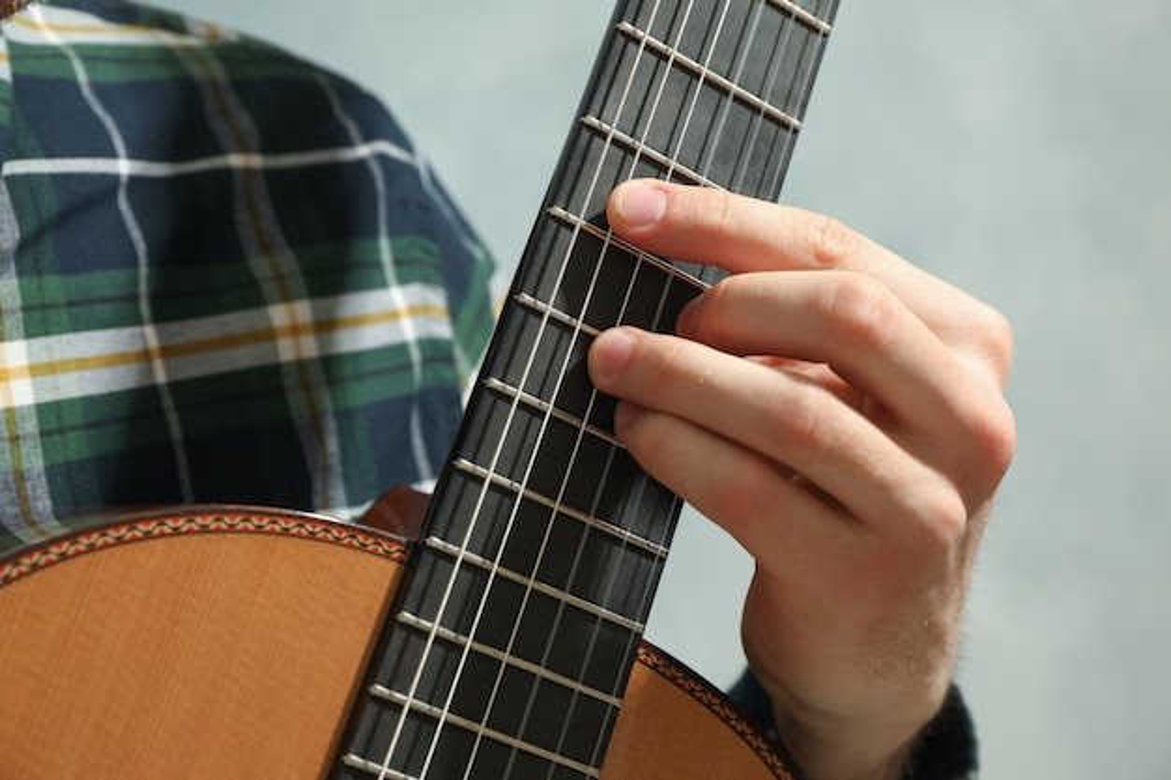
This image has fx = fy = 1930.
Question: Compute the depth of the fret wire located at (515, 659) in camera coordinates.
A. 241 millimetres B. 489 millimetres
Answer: B

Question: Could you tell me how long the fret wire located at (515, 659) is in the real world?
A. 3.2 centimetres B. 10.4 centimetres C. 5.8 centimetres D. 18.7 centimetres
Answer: C

